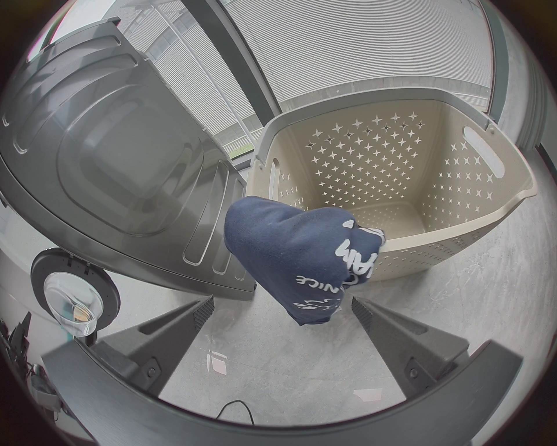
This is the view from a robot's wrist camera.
1. Tell me how far into the scene the spot at pixel (211,129) sits, measured from the camera. (Unit: mm) Just the number.
703
2. Tell me how far into the scene the spot at pixel (251,299) sits, measured from the camera. (Unit: mm) Just the number.
464
3. Tell me how far into the scene the spot at pixel (339,214) sits, measured from the camera. (Unit: mm) Just the number.
111
4. Tell me how far into the scene the spot at pixel (198,270) sits, measured from the camera. (Unit: mm) Just the number.
283
5. Tell me how far into the scene the spot at pixel (267,235) sits, measured from the camera. (Unit: mm) Just the number.
112
6. Tell me how far into the scene the spot at pixel (282,352) sits, measured from the camera. (Unit: mm) Just the number.
347
